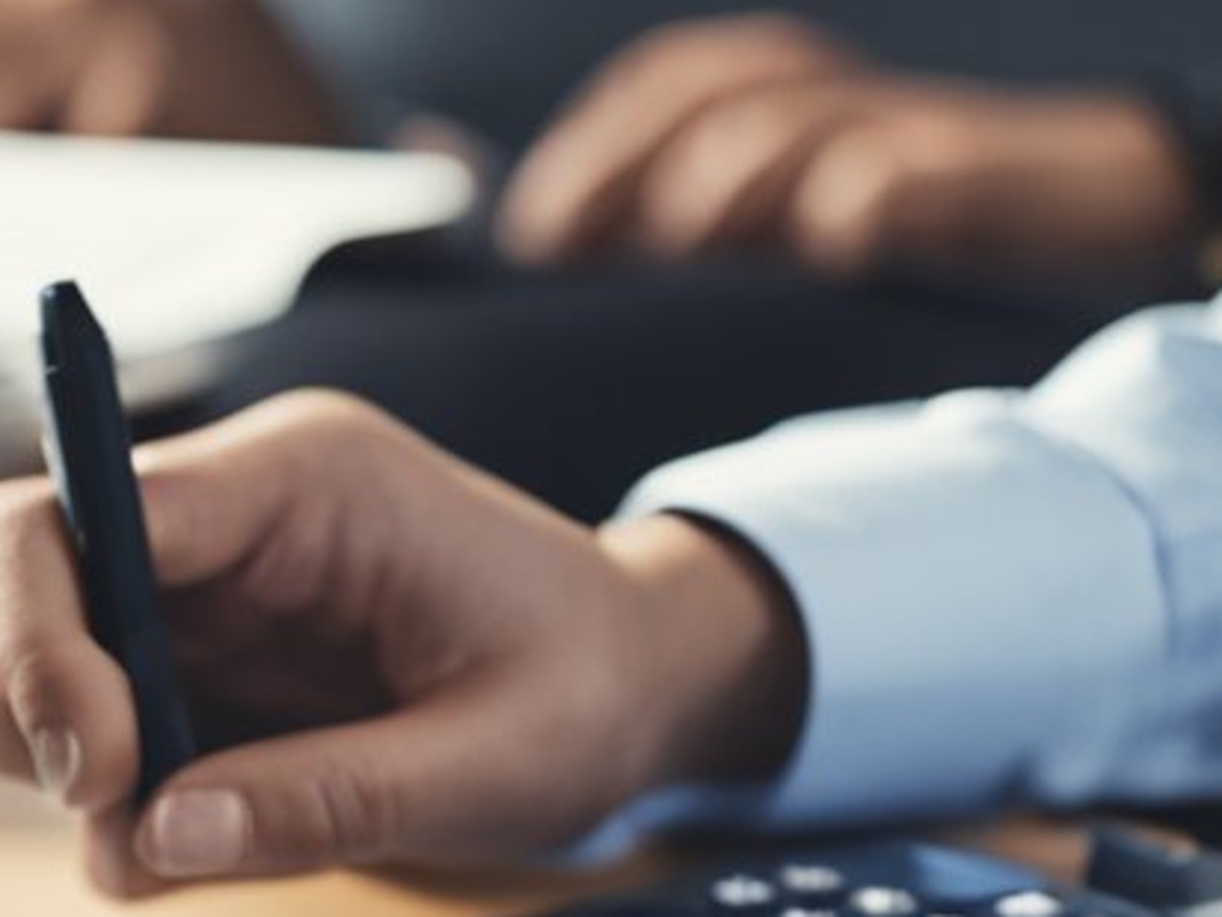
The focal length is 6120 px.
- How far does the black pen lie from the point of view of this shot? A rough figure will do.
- ~33 inches
